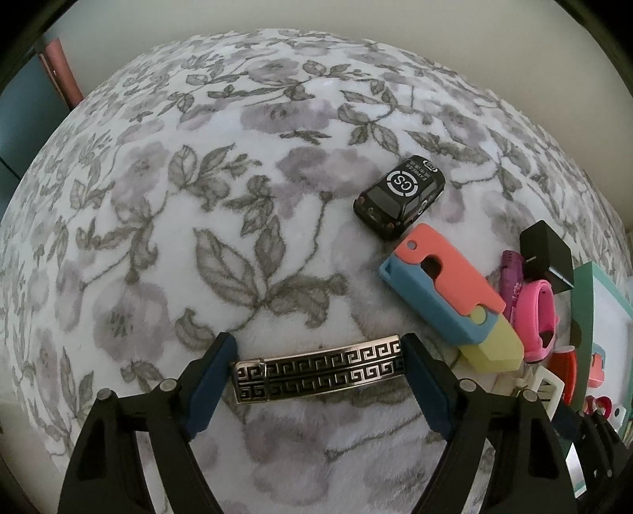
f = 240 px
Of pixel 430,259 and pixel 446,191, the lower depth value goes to pixel 430,259.
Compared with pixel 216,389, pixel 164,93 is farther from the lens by 11.0 cm.
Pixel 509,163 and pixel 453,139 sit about 7.2 cm from each other.
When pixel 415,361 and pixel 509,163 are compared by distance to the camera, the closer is pixel 415,361.
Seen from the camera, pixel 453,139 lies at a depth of 17.0 cm.
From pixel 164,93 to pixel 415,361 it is 36.1 cm.
